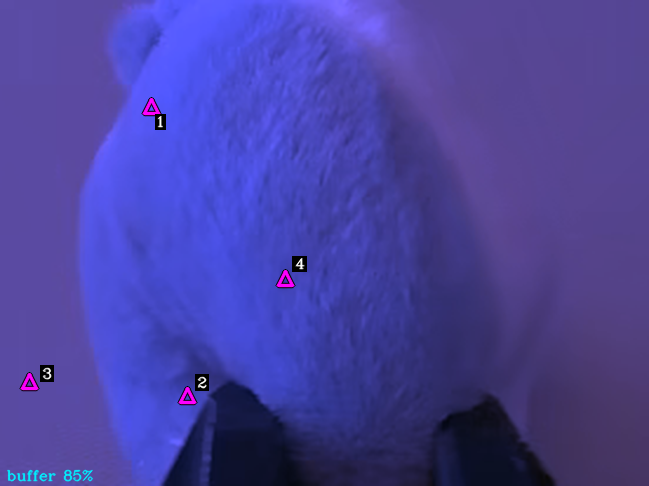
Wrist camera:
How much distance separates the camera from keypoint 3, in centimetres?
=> 16.4
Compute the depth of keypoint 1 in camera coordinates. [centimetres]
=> 12.0
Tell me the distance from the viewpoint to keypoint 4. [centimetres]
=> 10.5
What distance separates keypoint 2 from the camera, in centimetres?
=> 12.1
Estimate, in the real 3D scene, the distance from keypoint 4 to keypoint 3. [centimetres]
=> 8.0
